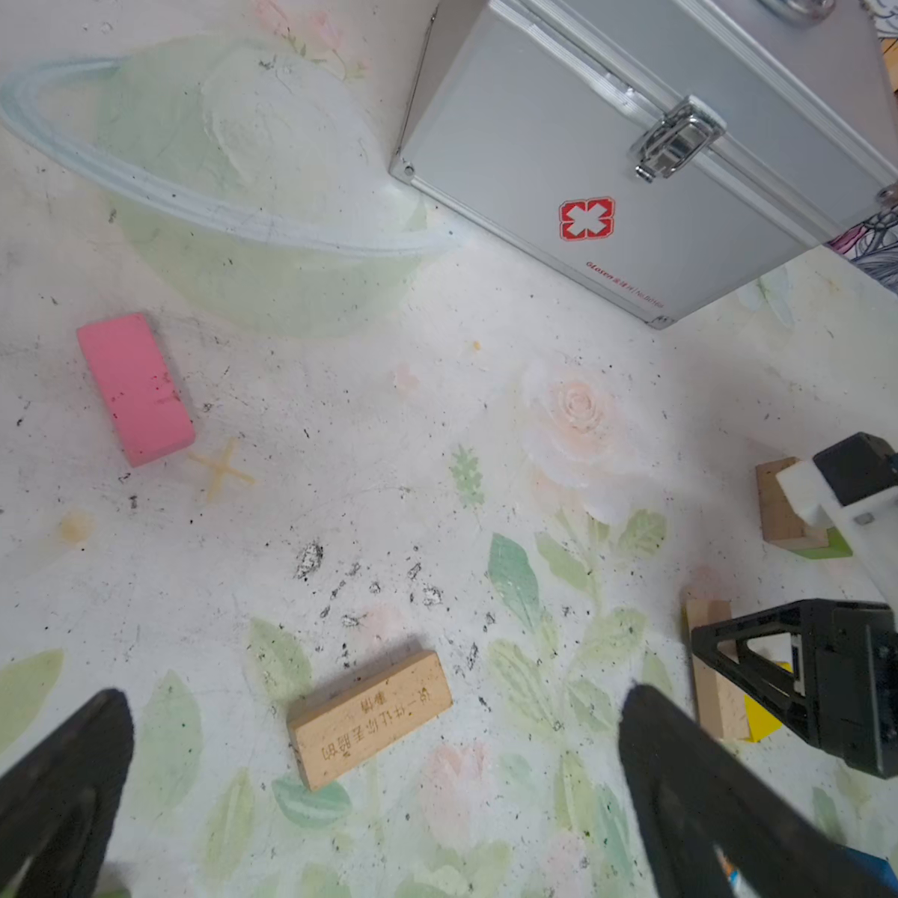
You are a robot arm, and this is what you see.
> Operator question: how far should I jog the arm left/right and up/down to center on the engraved tan block?
1. left: 0.3cm / down: 12.3cm
2. left: 0.3cm / up: 12.3cm
1
> What's the approach-axis offset to the engraved tan block from the fingertips?
1. 8.4cm
2. 18.2cm
1
